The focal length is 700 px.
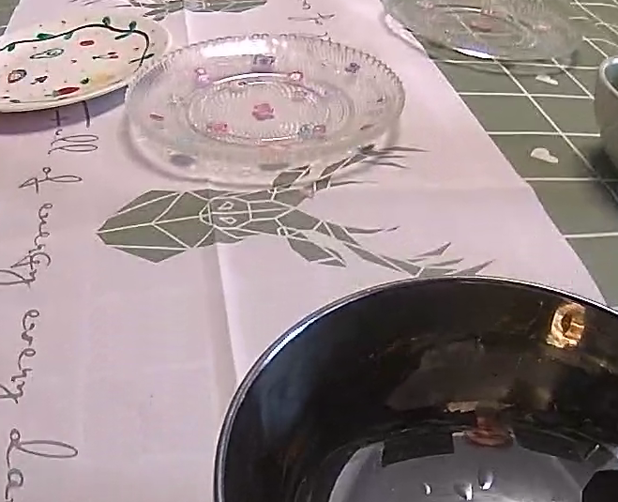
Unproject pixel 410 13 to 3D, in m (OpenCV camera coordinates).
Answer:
(0.074, -0.178, 0.497)

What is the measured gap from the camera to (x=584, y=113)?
404 millimetres

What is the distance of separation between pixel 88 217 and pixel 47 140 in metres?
0.08

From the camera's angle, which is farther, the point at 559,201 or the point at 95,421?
the point at 559,201

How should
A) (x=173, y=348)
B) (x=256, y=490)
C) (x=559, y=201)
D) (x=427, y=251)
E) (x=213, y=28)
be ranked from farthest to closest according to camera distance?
(x=213, y=28) → (x=559, y=201) → (x=427, y=251) → (x=173, y=348) → (x=256, y=490)

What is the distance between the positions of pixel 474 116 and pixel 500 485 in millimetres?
257

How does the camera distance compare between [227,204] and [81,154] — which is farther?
[81,154]

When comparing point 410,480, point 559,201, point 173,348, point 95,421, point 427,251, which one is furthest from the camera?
point 559,201

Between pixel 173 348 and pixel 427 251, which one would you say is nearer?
pixel 173 348

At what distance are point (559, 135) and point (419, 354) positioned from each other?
9.89 inches

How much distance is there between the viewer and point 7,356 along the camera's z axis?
9.33 inches

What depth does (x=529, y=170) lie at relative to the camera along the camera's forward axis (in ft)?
1.13

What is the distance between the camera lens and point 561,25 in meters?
0.52

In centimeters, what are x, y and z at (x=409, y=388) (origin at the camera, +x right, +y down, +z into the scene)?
(2.6, 3.5, 17.6)

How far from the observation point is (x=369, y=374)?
0.17 meters

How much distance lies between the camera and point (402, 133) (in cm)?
36.4

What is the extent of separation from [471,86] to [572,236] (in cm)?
14.8

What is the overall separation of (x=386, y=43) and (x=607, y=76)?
0.536 ft

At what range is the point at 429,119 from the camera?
0.38 metres

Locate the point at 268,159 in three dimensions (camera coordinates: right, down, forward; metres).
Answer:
(-0.019, -0.044, 0.335)

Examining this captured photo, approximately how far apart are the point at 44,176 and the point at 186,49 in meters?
0.14

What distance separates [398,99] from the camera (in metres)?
0.38

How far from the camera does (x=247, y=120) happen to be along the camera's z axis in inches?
14.36
